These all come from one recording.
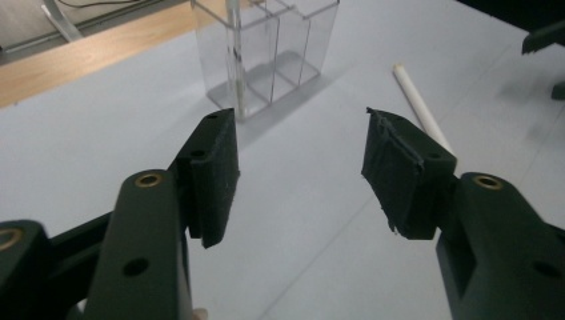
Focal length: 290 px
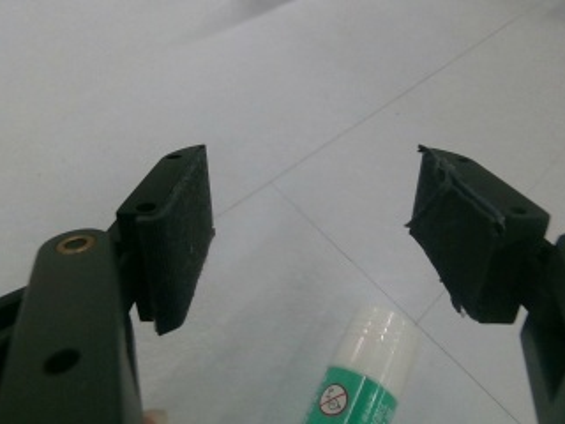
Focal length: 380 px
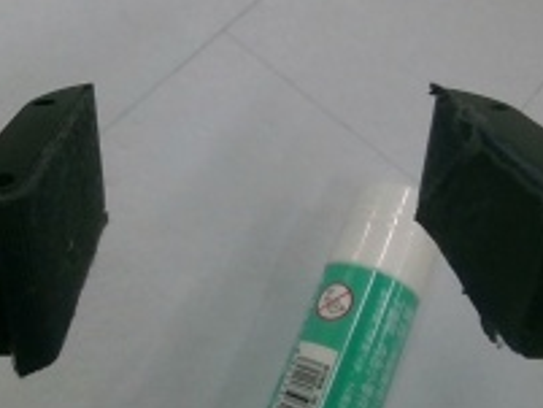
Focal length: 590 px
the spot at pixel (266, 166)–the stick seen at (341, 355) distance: 66 millimeters
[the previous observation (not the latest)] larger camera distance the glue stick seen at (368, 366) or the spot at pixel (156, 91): the spot at pixel (156, 91)
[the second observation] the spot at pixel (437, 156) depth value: 101 millimeters
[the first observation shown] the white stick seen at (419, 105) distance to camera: 309 millimeters
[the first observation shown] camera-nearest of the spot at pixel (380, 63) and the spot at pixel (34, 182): the spot at pixel (34, 182)
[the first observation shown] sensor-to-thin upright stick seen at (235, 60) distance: 227 millimeters
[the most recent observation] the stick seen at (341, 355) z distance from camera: 138 millimeters
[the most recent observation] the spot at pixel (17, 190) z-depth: 74 millimeters
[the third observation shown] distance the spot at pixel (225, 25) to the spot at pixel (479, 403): 140 millimeters
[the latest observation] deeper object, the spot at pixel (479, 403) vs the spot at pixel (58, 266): the spot at pixel (479, 403)
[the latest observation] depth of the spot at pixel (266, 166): 181 millimeters
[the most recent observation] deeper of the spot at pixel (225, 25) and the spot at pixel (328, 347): the spot at pixel (225, 25)
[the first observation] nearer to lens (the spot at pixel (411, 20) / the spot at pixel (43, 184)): the spot at pixel (43, 184)
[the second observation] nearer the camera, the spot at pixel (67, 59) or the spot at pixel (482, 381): the spot at pixel (482, 381)
